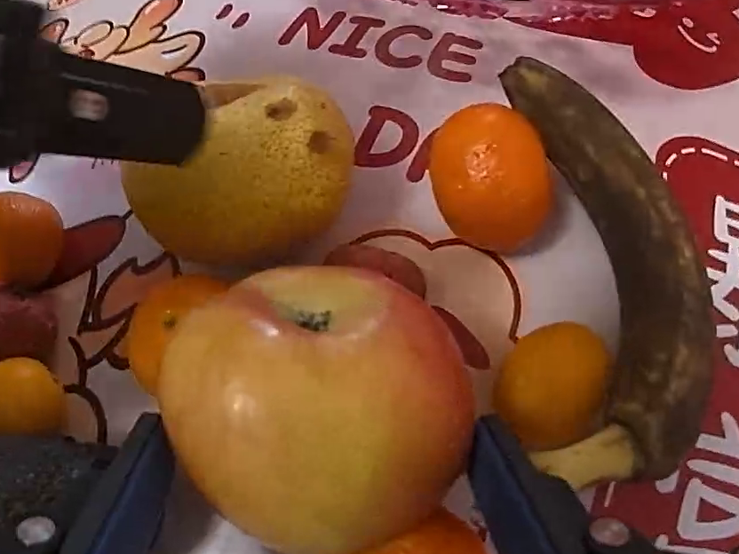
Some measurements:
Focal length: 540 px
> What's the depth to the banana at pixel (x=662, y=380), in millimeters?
113 mm.
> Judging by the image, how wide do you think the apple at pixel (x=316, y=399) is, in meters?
Around 0.061 m, I'd say.
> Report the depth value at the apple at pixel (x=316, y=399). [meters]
The camera is 0.094 m from the apple at pixel (x=316, y=399).
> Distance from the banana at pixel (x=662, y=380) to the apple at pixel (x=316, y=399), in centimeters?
Looks like 8.6 cm.
